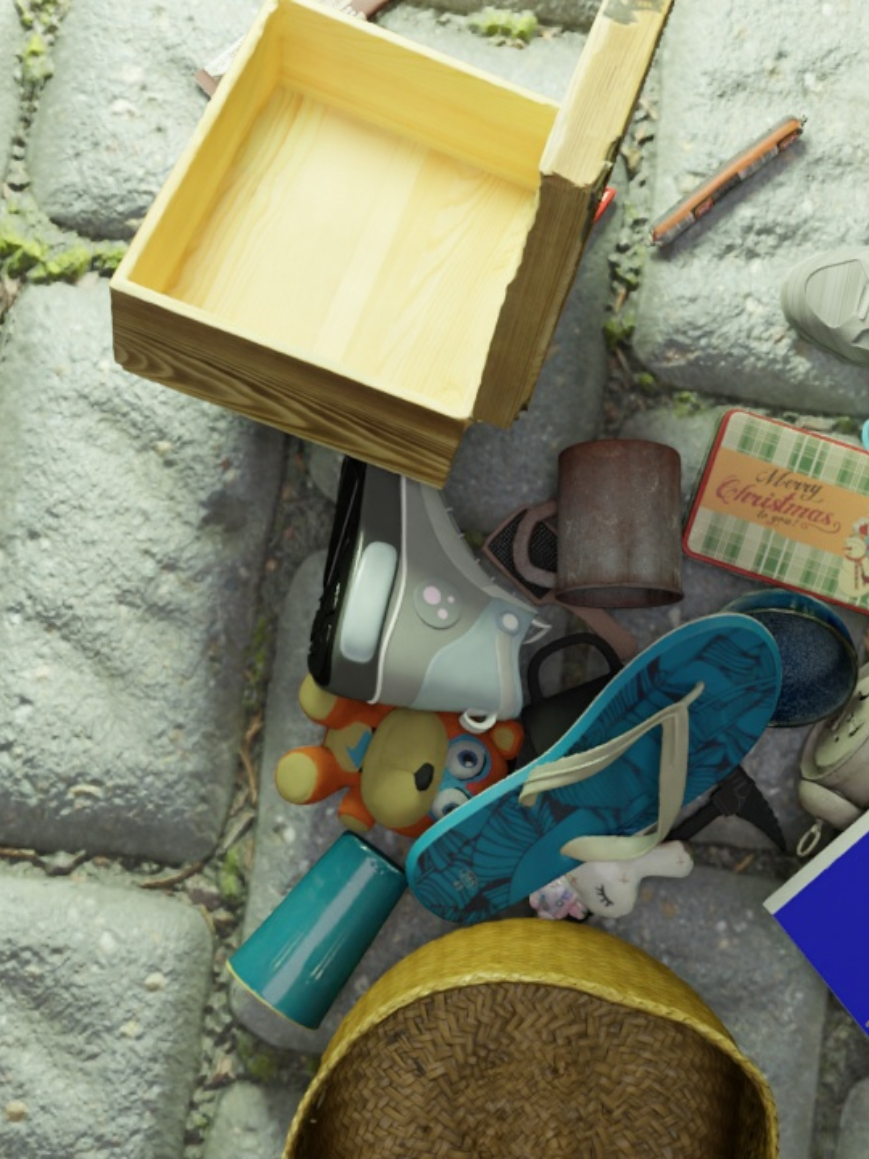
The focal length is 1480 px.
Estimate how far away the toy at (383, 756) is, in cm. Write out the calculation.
Edges: (298, 701), (521, 748)
Real size across the line of sight ~ 15.8 cm
Size in the image = sqrt((521 - 298)**2 + (748 - 701)**2) = 228 px
Depth = focal length * real size / size in the image = 1480 * 15.8 / 228 = 102.6 cm
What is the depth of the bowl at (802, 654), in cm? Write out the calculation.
Edges: (766, 589), (821, 720)
Real size across the line of sight ~ 10.1 cm
Size in the image = sqrt((821 - 766)**2 + (720 - 589)**2) = 142 px
Depth = focal length * real size / size in the image = 1480 * 10.1 / 142 = 105.3 cm
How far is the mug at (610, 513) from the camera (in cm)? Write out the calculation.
Edges: (617, 438), (617, 609)
Real size across the line of sight ~ 12.0 cm
Size in the image = 609 - 438 = 171 px
Depth = focal length * real size / size in the image = 1480 * 12.0 / 171 = 103.9 cm
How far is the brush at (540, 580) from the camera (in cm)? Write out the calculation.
Edges: (536, 504), (626, 660)
Real size across the line of sight ~ 13.1 cm
Size in the image = sqrt((626 - 536)**2 + (660 - 504)**2) = 180 px
Depth = focal length * real size / size in the image = 1480 * 13.1 / 180 = 107.7 cm
